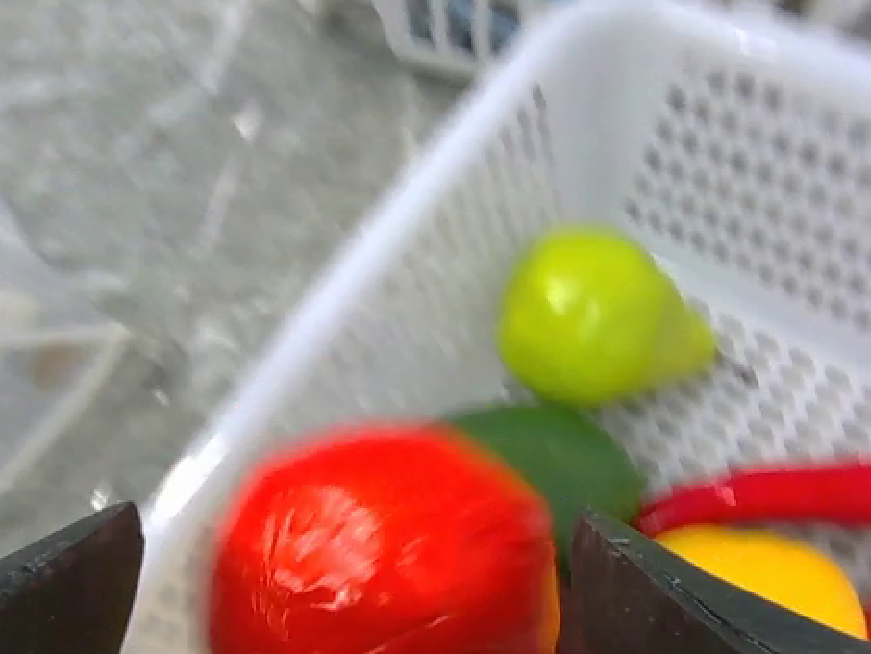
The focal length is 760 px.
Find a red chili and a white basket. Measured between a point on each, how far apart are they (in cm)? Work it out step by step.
Red chili: pixel (856, 491), depth ~ 27.5 cm
White basket: pixel (789, 168), depth ~ 27.9 cm
Offset across the image ~ 12.2 cm
Depth offset = 27.9 - 27.5 = 0.4 cm
Distance = sqrt(offset across the image**2 + depth offset**2) = sqrt(12.2**2 + 0.4**2) = 12.2 cm
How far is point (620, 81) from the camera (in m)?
0.29
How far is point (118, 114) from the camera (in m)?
0.42
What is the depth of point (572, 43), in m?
0.27
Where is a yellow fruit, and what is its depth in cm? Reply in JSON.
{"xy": [783, 572], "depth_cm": 24.4}
